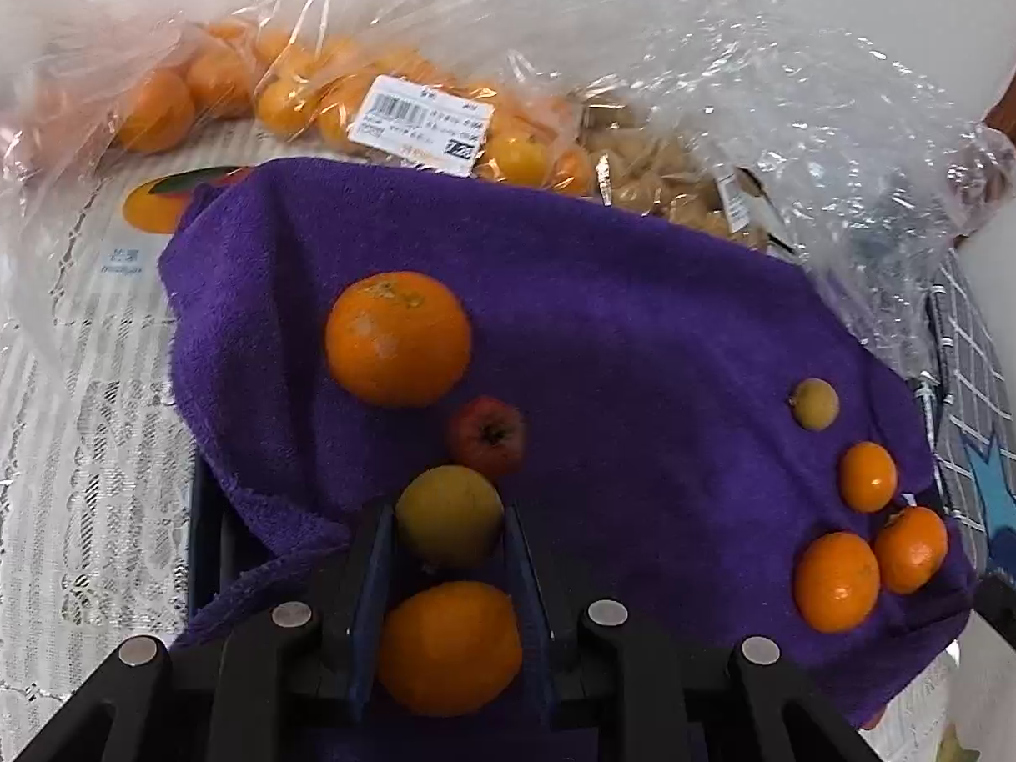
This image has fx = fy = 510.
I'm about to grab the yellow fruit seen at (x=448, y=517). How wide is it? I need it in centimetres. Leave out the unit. 2.5
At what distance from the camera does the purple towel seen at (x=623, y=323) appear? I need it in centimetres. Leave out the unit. 20.3
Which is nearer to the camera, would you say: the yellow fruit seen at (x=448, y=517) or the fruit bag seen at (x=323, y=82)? yellow fruit
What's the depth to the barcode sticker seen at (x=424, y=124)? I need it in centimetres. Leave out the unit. 20.8
